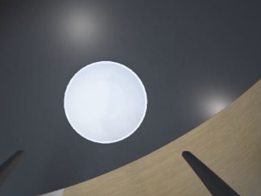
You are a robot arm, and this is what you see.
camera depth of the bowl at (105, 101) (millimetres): 284
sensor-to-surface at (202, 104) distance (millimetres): 329
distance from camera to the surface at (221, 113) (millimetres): 1131
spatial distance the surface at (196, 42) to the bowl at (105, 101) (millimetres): 236
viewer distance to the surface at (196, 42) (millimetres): 307
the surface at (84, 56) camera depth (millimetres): 270
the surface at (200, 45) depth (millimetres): 310
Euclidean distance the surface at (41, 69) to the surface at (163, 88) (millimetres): 243
